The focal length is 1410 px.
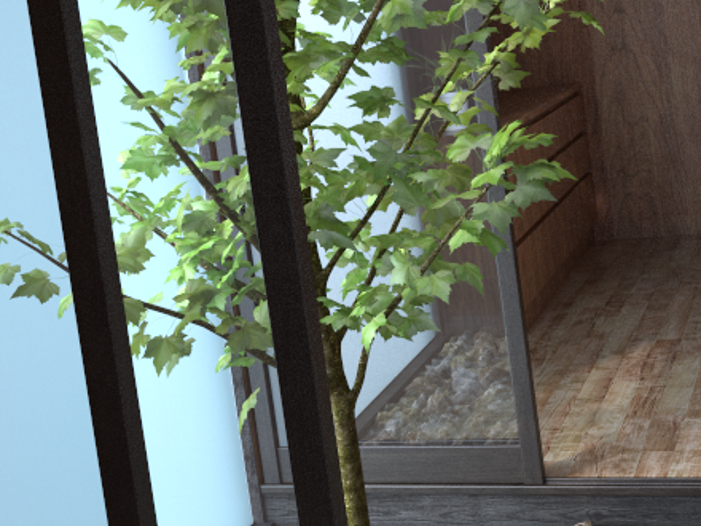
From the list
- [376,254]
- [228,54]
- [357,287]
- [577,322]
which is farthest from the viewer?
[577,322]

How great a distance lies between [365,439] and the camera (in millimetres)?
3889

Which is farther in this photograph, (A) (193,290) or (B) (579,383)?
(B) (579,383)

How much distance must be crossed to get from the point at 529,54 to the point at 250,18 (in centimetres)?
543

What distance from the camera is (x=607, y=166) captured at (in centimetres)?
686

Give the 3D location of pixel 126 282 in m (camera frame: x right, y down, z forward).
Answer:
(-0.27, 0.02, 1.71)

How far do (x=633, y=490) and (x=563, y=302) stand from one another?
2.15m

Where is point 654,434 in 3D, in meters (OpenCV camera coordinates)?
(0.83, 0.47, 4.06)

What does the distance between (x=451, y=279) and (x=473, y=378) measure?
139 cm

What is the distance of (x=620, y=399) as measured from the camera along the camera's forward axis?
14.5ft

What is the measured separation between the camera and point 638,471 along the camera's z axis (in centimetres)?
379

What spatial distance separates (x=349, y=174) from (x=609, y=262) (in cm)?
395

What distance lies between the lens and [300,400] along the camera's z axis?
5.40 feet

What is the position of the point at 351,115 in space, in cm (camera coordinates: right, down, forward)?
(0, -39, 371)

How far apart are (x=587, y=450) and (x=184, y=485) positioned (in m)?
2.41

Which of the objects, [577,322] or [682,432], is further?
[577,322]

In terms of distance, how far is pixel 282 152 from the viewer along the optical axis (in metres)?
1.59

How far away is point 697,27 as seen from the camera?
660 cm

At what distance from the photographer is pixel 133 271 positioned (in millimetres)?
1699

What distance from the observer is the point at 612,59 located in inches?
266

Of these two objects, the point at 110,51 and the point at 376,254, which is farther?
the point at 376,254

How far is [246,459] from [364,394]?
2166mm

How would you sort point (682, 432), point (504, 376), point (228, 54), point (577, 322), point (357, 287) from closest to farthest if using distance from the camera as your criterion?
point (228, 54) → point (357, 287) → point (504, 376) → point (682, 432) → point (577, 322)
